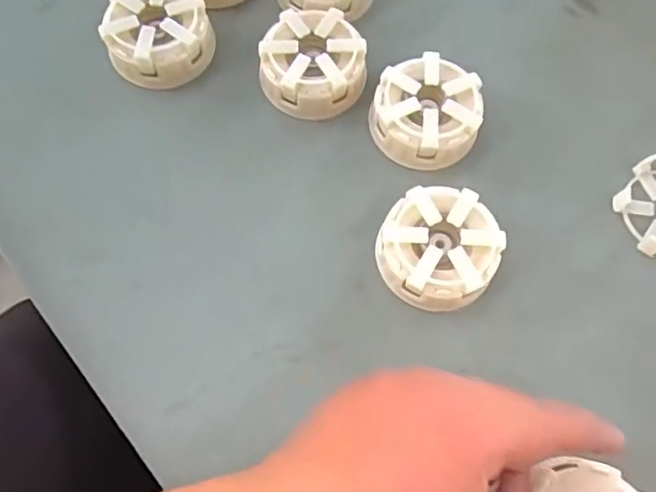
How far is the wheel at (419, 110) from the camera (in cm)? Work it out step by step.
Endpoints: (426, 51), (426, 170)
Physical size ≈ 6.8 cm
Size in pixels = 170 - 51 = 119 px
Focal length ≈ 570 px
Depth = focal length · physical size / size in pixels = 570 · 6.8 / 119 = 32.6 cm
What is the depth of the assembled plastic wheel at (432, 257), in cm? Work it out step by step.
Endpoints: (374, 246), (506, 246)
Physical size ≈ 6.9 cm
Size in pixels = 506 - 374 = 132 px
Depth = focal length · physical size / size in pixels = 570 · 6.9 / 132 = 29.8 cm
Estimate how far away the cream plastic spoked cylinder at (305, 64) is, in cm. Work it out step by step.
Endpoints: (312, 10), (312, 120)
Physical size ≈ 6.5 cm
Size in pixels = 120 - 10 = 110 px
Depth = focal length · physical size / size in pixels = 570 · 6.5 / 110 = 33.7 cm
